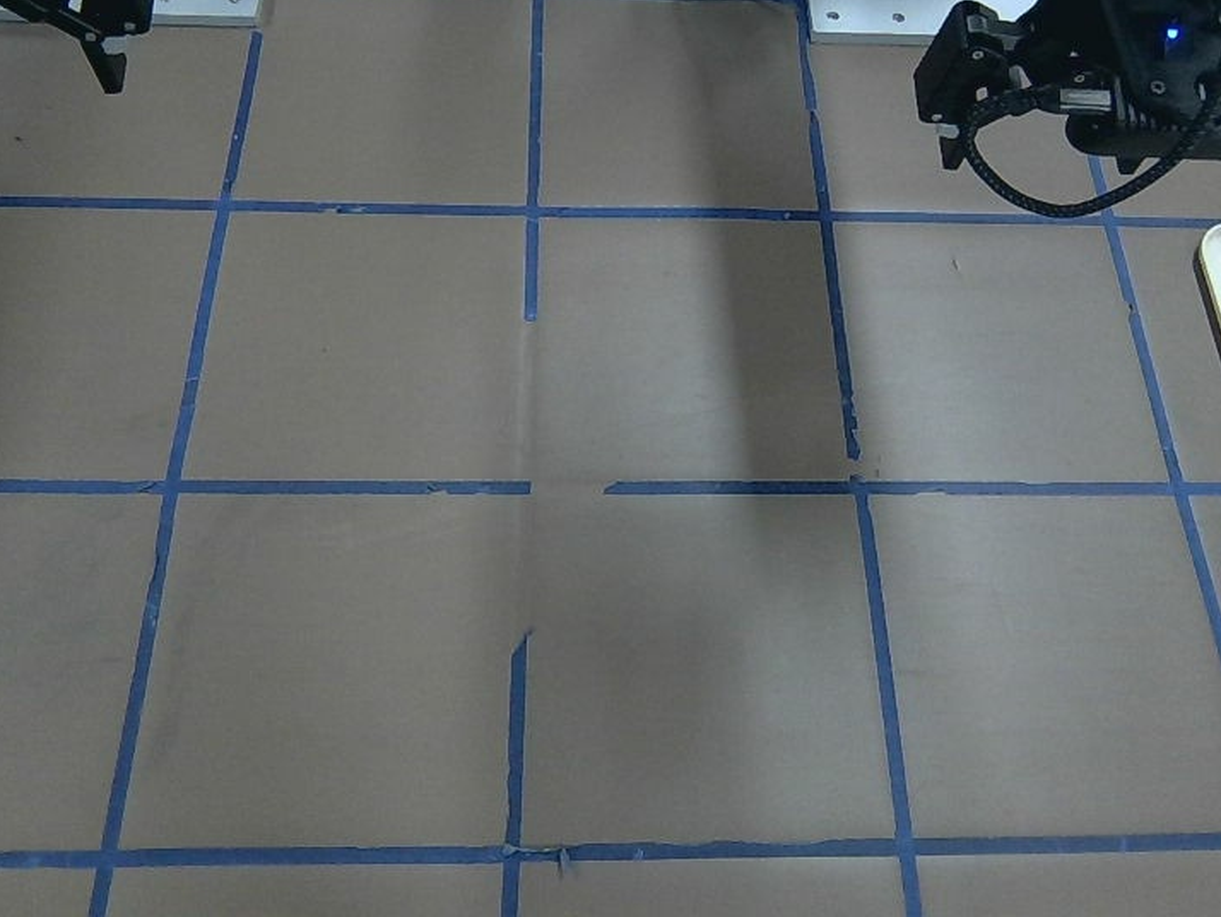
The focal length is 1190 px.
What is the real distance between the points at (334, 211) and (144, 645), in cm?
35.6
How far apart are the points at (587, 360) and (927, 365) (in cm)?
26.2
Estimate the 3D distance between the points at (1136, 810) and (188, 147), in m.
0.854
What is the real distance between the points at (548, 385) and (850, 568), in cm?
25.7
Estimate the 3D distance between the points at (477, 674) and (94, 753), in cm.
24.3
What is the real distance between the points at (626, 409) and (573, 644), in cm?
17.9
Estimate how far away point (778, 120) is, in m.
1.030
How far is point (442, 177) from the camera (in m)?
0.988
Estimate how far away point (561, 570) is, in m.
0.825
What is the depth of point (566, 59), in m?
1.049
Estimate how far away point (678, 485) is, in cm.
86.1
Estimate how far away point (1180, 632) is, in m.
0.826
